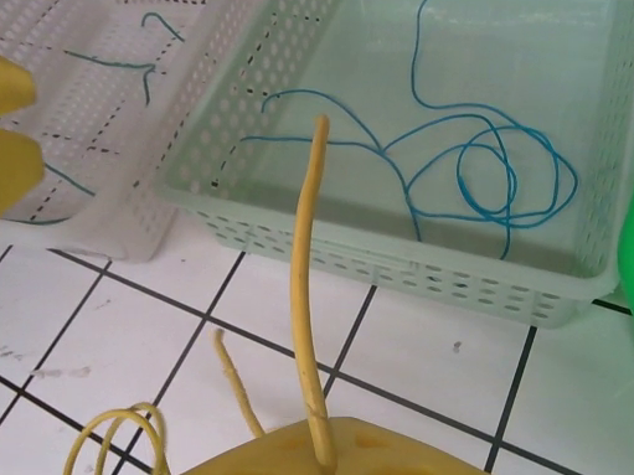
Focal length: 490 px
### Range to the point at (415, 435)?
Approximately 27.0 centimetres.

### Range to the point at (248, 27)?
Approximately 35.7 centimetres.

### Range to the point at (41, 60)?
Approximately 49.2 centimetres.

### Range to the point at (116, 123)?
Approximately 45.5 centimetres.

